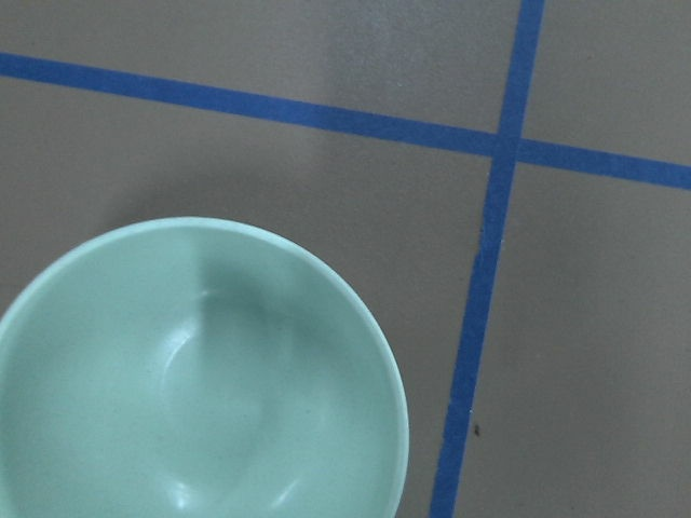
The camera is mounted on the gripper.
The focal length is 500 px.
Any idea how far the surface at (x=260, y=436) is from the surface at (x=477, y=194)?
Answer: 135 mm
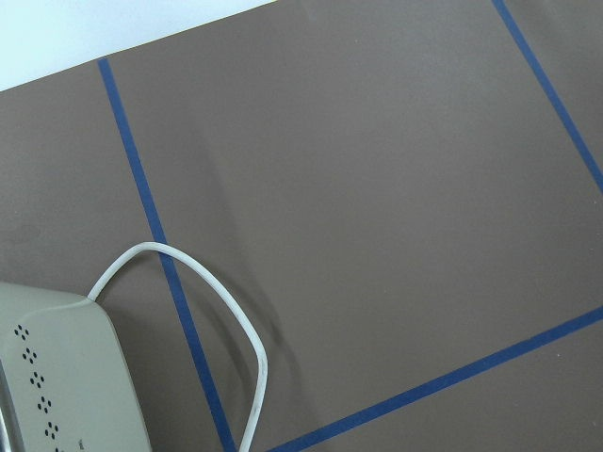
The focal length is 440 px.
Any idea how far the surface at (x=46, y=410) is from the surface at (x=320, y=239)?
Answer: 241 mm
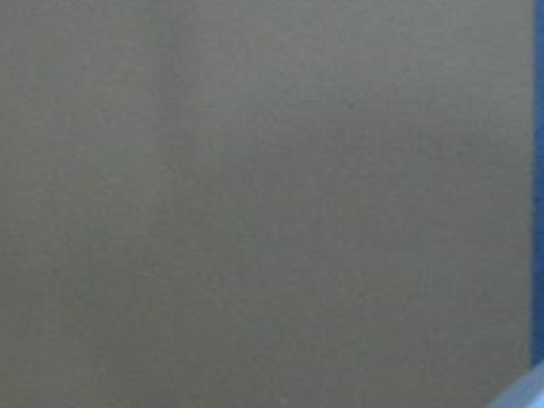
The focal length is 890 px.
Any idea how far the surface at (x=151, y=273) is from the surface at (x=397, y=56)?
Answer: 76 mm
